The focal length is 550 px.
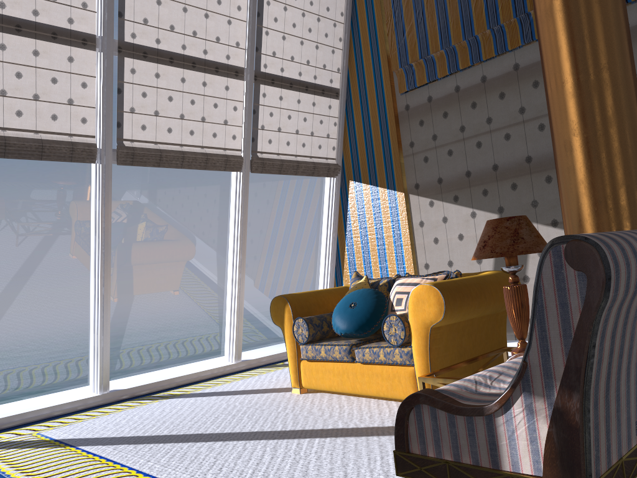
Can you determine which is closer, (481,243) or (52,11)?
(481,243)

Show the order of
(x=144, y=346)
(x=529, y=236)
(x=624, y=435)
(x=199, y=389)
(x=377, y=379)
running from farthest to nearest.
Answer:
(x=144, y=346) → (x=199, y=389) → (x=377, y=379) → (x=529, y=236) → (x=624, y=435)

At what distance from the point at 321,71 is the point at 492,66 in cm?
205

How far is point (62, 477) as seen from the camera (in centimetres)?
306

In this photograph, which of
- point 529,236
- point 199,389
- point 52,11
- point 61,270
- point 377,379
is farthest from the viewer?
point 61,270

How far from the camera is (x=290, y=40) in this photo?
6.17 m

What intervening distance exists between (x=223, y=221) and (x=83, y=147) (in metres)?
25.2

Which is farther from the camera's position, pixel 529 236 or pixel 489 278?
pixel 489 278

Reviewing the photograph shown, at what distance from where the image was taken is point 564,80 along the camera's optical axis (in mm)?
3196

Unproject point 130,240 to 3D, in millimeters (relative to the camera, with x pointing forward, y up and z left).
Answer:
(26729, 209, 9661)

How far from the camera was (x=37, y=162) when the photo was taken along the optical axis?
2481 cm

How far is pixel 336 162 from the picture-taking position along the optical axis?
690 cm

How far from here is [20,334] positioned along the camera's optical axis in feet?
77.0

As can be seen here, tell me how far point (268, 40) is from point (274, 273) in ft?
83.2

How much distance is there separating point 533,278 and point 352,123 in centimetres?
290

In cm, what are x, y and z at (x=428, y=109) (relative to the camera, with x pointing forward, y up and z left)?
(603, 148, -107)

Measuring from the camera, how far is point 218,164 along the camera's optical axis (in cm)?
568

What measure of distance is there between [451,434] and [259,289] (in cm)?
2906

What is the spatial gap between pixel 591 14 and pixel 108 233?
412cm

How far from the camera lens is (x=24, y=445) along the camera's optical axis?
12.6 ft

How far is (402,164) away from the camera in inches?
249

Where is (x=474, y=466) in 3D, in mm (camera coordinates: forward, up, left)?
(1693, -680, -442)

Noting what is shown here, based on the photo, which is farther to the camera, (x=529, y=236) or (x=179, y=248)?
(x=179, y=248)
